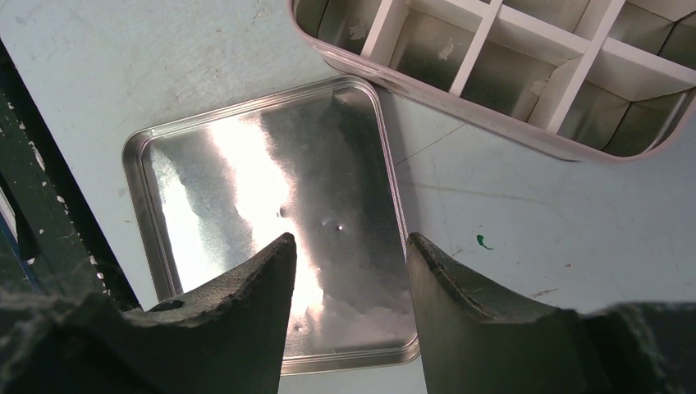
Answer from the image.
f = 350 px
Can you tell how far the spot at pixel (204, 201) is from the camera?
Close to 251 mm.
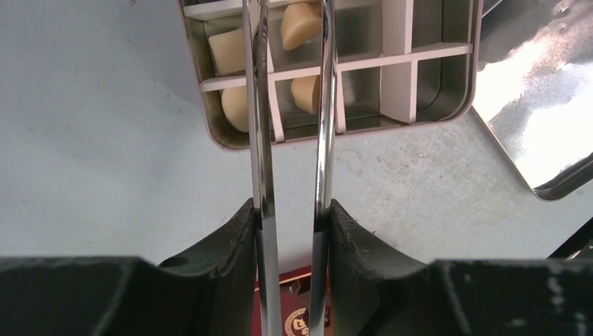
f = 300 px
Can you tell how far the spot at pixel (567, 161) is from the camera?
Close to 276 mm.
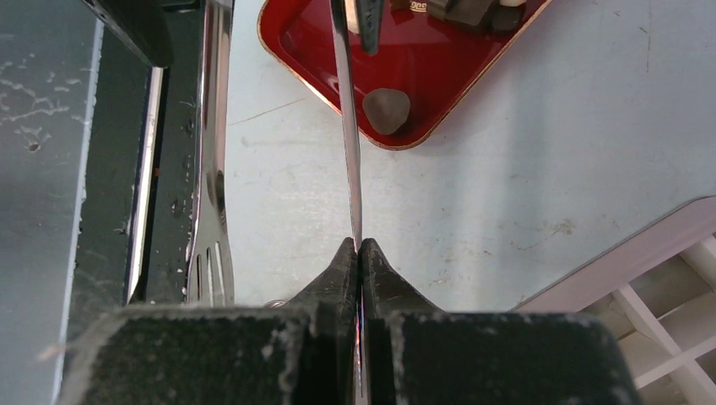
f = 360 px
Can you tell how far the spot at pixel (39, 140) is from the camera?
Close to 352 mm.
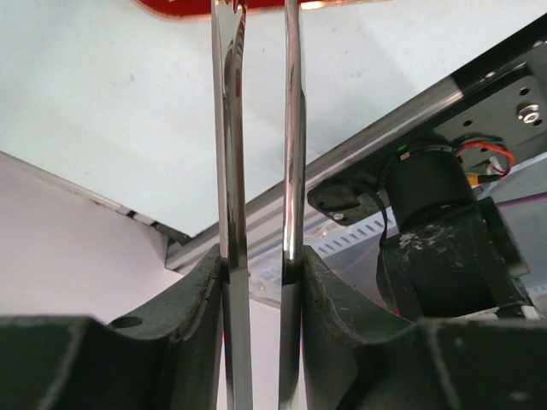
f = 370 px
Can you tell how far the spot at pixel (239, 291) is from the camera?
Close to 117 mm.
